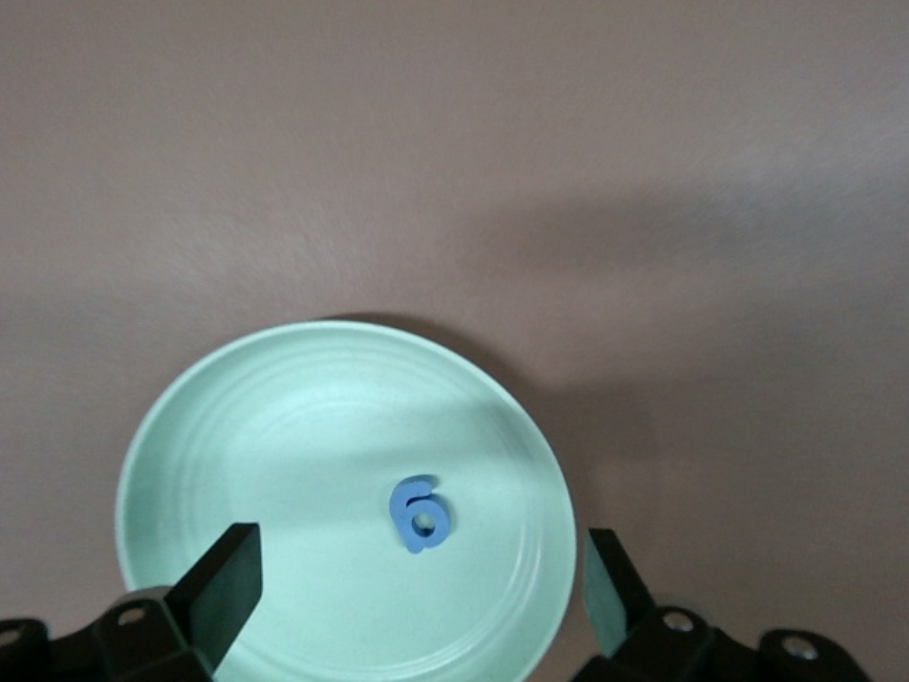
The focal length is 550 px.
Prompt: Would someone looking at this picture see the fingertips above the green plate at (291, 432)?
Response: No.

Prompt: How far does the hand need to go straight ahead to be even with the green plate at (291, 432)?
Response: Roughly 8.8 cm.

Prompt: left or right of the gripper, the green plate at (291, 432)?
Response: Should be left.

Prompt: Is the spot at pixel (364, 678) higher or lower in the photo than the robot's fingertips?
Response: In the photo, the spot at pixel (364, 678) appears lower than the robot's fingertips.

